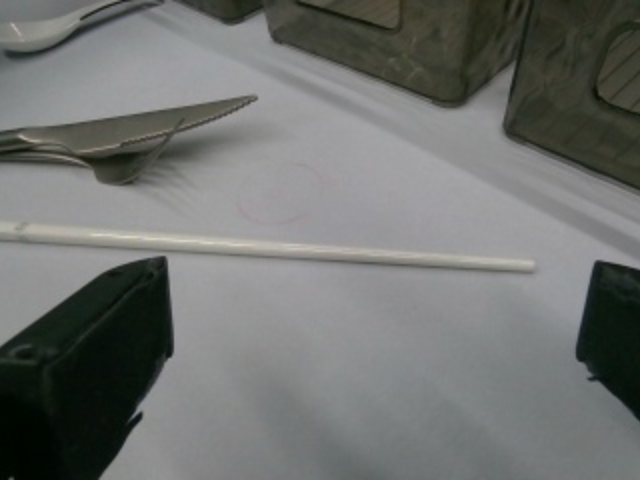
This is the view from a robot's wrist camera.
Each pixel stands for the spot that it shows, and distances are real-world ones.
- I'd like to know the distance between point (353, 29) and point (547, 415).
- Around 20.3 cm.
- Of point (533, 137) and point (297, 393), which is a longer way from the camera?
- Point (533, 137).
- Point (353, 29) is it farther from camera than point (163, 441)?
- Yes.
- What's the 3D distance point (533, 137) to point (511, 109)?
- Around 1.6 cm.
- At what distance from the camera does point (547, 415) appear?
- Around 12.4 cm.
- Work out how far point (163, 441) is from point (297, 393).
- Around 4.3 cm.
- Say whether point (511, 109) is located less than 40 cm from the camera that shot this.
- Yes.
